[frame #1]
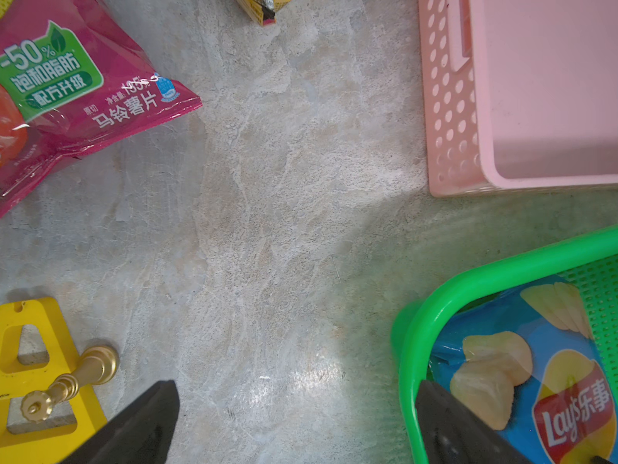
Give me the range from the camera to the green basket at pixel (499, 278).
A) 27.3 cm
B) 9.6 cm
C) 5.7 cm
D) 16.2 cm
D) 16.2 cm
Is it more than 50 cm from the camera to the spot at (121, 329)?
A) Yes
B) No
B) No
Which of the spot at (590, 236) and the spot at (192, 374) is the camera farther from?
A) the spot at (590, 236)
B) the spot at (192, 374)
B) the spot at (192, 374)
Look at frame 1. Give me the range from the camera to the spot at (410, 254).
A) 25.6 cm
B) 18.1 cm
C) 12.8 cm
A) 25.6 cm
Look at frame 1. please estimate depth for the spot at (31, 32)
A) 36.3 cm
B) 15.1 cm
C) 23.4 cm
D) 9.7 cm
B) 15.1 cm
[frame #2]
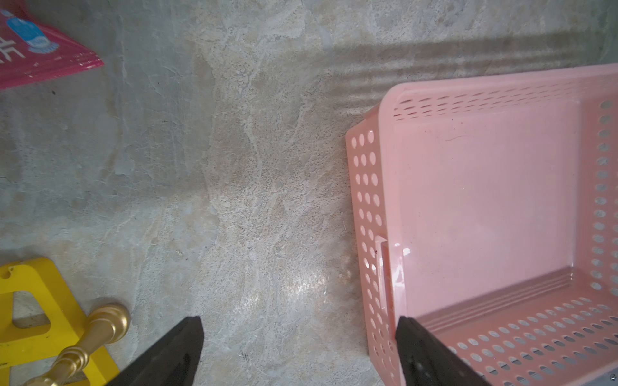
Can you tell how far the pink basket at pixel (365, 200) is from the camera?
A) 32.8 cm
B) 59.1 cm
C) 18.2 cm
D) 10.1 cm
C) 18.2 cm
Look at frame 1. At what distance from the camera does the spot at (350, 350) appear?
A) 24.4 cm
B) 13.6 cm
A) 24.4 cm
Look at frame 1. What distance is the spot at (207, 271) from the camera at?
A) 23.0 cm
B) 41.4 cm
A) 23.0 cm
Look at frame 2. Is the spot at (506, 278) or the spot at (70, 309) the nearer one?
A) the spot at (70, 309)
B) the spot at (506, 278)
A) the spot at (70, 309)
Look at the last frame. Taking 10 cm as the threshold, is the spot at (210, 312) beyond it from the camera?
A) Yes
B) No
A) Yes
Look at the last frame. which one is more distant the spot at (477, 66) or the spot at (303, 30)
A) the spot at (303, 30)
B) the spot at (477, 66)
B) the spot at (477, 66)
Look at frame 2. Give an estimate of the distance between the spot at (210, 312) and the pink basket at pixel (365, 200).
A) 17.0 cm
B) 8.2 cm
A) 17.0 cm
